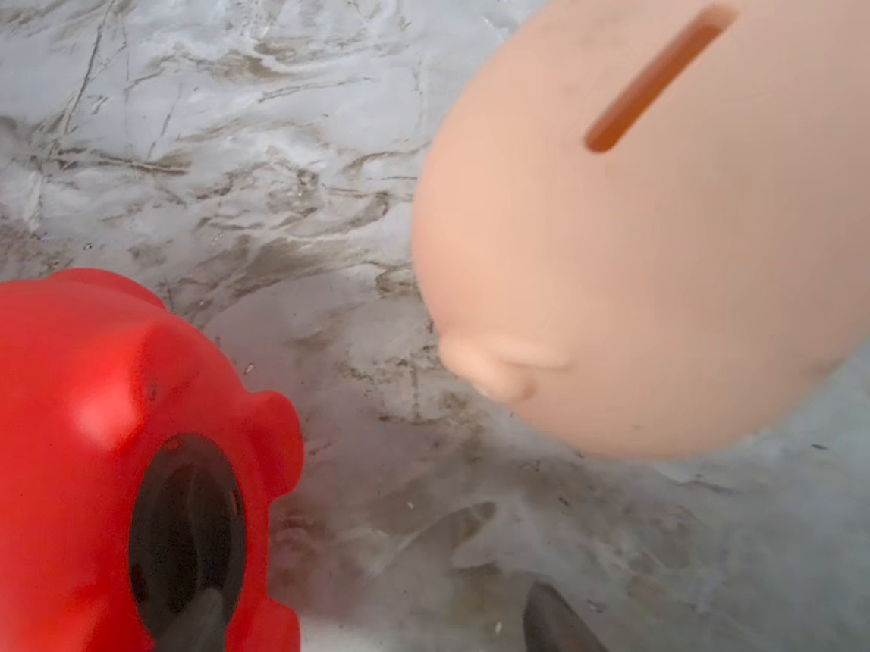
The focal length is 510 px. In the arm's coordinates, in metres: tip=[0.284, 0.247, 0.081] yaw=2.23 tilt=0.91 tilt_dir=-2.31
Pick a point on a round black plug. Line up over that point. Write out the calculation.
Round black plug: at (186, 525)
Spot straight below the gripper: (425, 600)
Gap right in the image ≈ -0.037 m
Gap up in the image ≈ 0.015 m
Image right, in the arm's axes = (cos(yaw), sin(yaw)) = (cos(2.23), sin(2.23)) = (-0.612, 0.790)
Image up, in the arm's axes = (-sin(yaw), cos(yaw)) = (-0.790, -0.612)
Move = gap right × image right + gap up × image up = -0.037 × (-0.612, 0.790) + 0.015 × (-0.790, -0.612) = (0.011, -0.038) m
Goal = tip + move = (0.284, 0.247) + (0.011, -0.038) = (0.295, 0.209) m
Distance to move = √(0.011² + (-0.038)²) = 0.040 m
Already lined up (within 0.02 m)? 0.040 ≥ 0.02, so no
